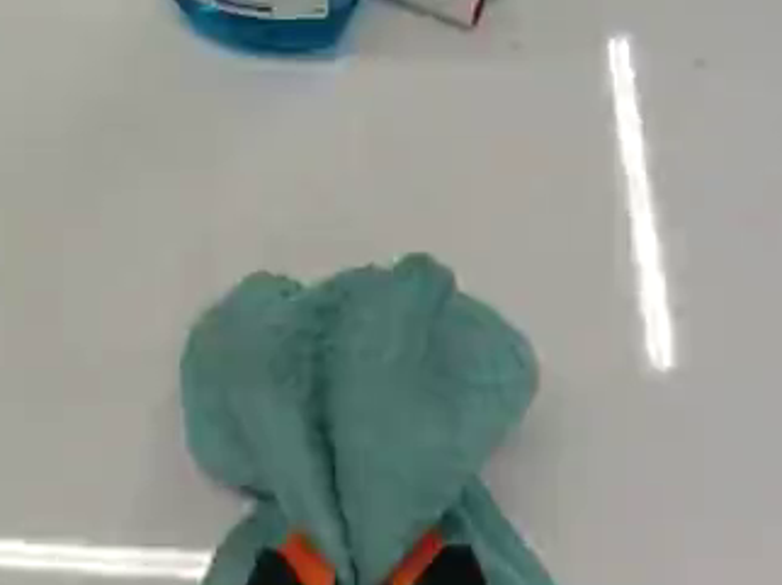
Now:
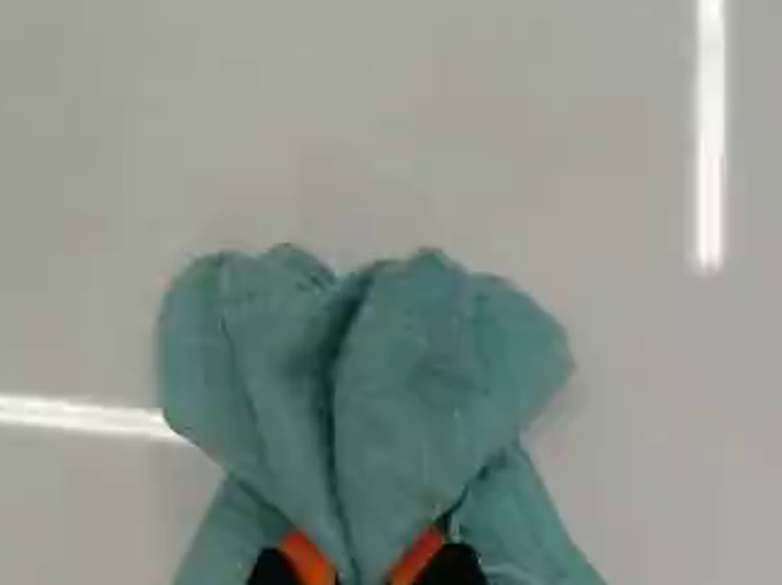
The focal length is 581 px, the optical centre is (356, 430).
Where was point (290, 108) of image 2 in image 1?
[148, 382]
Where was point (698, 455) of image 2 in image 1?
out of view
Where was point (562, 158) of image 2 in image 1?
hidden
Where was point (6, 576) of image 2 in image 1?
out of view
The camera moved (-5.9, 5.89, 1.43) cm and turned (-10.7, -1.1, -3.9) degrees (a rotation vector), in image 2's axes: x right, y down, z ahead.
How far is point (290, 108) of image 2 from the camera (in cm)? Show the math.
In image 1: (148, 382)
Lens distortion: small
With the camera's turn undone = (148, 382) rotated by (10.7, 1.1, 3.9) degrees = (161, 256)
Parallax in y = 256 - 108 = 148 px
Pixels from centre = 256 - 430 = -174 px
Depth = (focal length * move down - pixels from centre * move ahead) / parallax = (581 * 5.89 - (-174) * 1.43) / 148 = (3422.09 - (-248.82)) / 148 = 3670.91 / 148 = 24.8 cm
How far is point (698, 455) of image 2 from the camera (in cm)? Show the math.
In image 1: out of view, so can't triangulate
Depth by eye ~ 21.9 cm
